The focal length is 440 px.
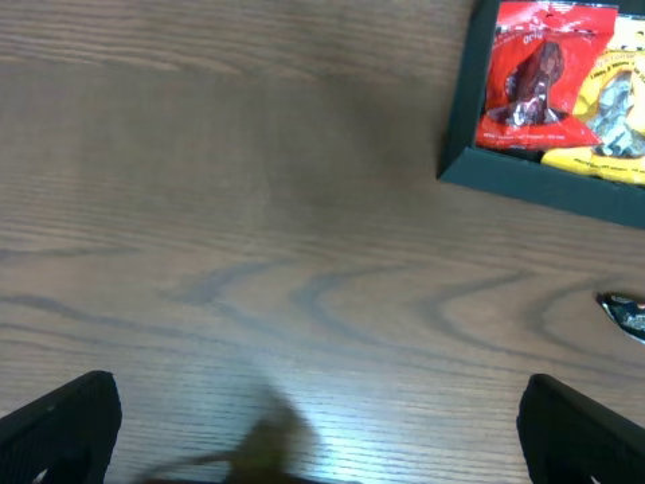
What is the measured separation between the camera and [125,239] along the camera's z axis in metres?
0.395

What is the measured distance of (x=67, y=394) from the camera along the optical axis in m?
0.079

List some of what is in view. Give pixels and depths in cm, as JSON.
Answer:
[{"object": "box", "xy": [574, 195], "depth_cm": 37.2}]

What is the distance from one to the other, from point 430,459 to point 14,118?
49.6 cm

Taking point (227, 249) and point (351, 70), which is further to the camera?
point (351, 70)

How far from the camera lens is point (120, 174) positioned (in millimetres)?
406

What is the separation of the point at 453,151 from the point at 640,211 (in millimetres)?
167

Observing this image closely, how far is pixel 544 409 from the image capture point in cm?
8.6

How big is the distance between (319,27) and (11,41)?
1.011 ft

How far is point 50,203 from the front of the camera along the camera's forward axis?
1.309 ft

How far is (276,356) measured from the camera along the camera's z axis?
382 millimetres

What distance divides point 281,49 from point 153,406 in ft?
1.167

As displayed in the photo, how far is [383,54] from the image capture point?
436mm

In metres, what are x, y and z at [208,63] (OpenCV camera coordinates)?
(-0.112, -0.176, 0.429)

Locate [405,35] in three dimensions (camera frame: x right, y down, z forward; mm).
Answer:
(83, -208, 440)

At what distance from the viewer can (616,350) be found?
393mm

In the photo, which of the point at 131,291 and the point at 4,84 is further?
the point at 4,84
